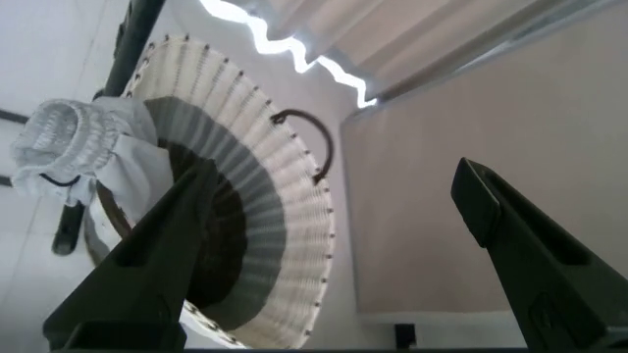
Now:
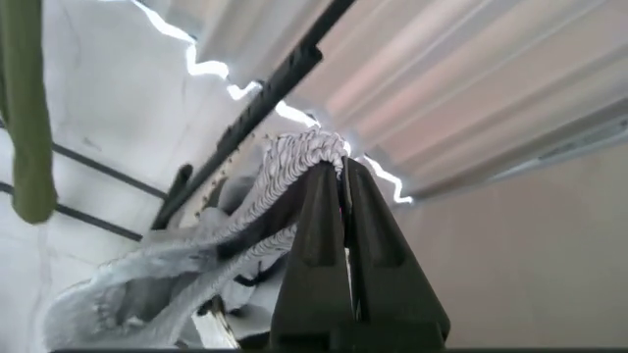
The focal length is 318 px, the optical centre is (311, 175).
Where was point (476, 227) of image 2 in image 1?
[445, 125]
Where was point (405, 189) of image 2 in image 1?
[369, 92]
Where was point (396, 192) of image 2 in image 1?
[360, 96]
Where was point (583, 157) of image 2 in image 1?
[561, 33]
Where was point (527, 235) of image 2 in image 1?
[498, 128]
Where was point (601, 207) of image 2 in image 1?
[576, 88]
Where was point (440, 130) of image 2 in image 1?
[403, 17]
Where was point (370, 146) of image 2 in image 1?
[326, 45]
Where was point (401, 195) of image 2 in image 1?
[366, 99]
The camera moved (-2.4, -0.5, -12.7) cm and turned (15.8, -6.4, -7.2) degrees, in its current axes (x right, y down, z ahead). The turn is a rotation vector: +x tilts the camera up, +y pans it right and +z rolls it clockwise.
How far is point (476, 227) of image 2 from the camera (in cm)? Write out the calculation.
Same point in image 1: (445, 125)
Lens distortion: small
Without the rotation = (445, 125) rotated by (-15.8, 6.4, 7.2) degrees = (489, 233)
Parallax in x = 489 − 476 = 13 px
Pixels from centre = 489 − 311 = 178 px
Depth = (focal length × move right − pixels from centre × move ahead) ÷ parallax = (318 × (-2.4) − 178 × (-12.7)) ÷ 13 = (-763.2 − (-2260.6)) ÷ 13 = 1497.4 ÷ 13 = 115.2 cm
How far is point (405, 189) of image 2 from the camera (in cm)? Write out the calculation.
Same point in image 1: (369, 92)
Lens distortion: small
Without the rotation = (369, 92) rotated by (-15.8, 6.4, 7.2) degrees = (409, 190)
Parallax in x = 409 − 405 = 4 px, too small to triangulate
Depth by eye ≈ 167.1 cm
